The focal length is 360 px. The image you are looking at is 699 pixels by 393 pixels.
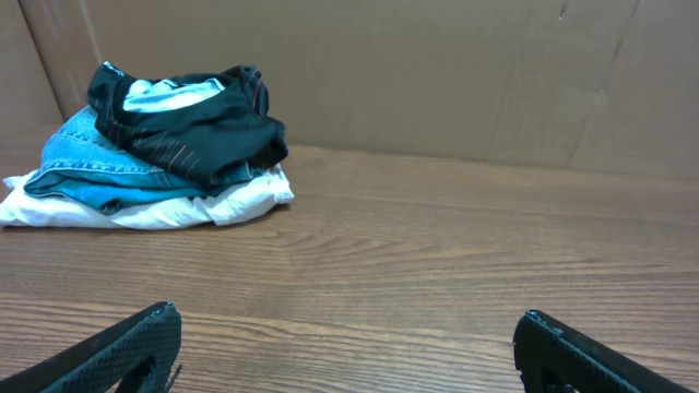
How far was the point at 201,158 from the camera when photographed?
1.197 ft

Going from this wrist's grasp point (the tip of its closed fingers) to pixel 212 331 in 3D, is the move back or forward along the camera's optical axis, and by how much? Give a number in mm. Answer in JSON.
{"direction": "forward", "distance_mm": 187}

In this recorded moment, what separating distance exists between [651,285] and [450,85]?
36.8 centimetres

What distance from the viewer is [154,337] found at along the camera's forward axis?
8.3 cm

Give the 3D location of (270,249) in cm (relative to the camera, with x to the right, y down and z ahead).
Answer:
(-8.6, 5.5, 37.5)

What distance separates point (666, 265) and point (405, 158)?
367 mm

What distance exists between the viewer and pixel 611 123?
58.1 cm

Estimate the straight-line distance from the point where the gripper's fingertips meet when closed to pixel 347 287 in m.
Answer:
0.247

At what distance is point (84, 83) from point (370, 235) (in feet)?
1.877

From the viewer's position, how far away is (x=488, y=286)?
1.157ft

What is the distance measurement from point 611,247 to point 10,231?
674 mm

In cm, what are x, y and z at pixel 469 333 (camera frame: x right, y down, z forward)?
(10.0, 11.6, 30.1)

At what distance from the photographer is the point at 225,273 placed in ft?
1.114

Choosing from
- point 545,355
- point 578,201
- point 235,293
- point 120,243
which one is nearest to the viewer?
point 545,355

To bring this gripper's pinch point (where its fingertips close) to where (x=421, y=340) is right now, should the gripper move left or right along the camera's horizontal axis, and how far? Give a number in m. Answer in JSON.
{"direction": "right", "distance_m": 0.058}

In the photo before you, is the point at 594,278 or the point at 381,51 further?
the point at 381,51

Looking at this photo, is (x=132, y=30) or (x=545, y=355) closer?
(x=545, y=355)

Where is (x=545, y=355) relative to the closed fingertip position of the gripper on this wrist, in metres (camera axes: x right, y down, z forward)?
(0.046, 0.003, -0.014)

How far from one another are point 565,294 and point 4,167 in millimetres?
715

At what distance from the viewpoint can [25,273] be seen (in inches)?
12.53

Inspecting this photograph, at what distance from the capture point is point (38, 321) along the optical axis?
277 mm

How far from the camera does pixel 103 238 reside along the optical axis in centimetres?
36.7

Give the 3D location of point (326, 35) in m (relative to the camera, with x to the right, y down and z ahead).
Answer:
(-0.039, -0.245, 0.535)

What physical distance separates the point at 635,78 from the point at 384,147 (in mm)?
400

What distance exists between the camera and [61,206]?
36.1cm

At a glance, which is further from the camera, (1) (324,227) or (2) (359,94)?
(2) (359,94)

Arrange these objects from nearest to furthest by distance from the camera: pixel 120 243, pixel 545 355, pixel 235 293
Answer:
pixel 545 355
pixel 235 293
pixel 120 243
